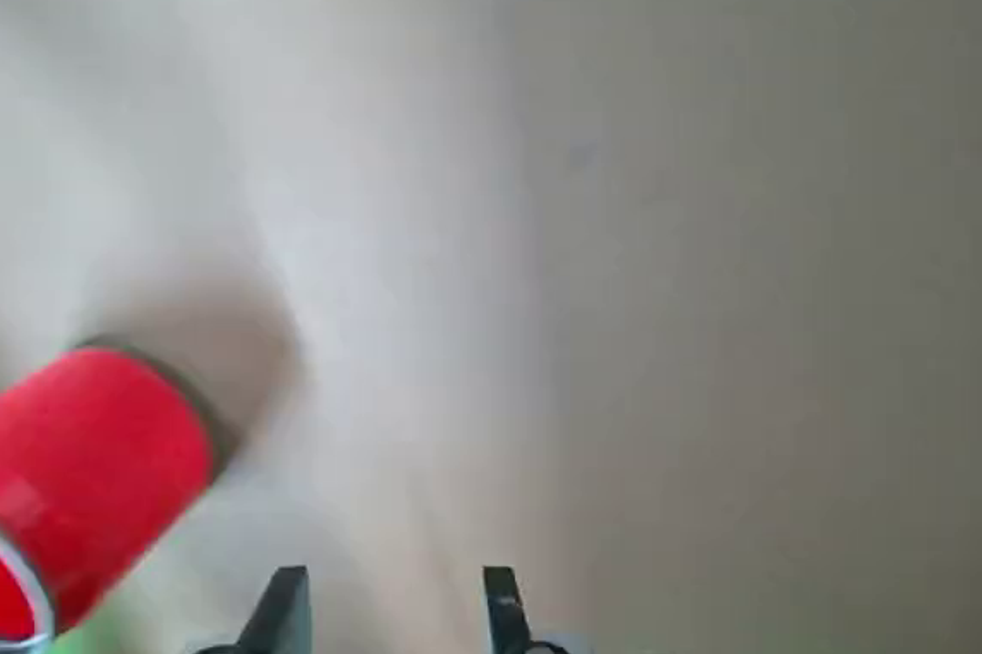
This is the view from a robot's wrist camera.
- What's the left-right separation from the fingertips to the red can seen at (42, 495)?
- left 10.3 inches
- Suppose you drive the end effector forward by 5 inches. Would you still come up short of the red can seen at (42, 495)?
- yes
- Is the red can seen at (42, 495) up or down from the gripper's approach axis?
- down
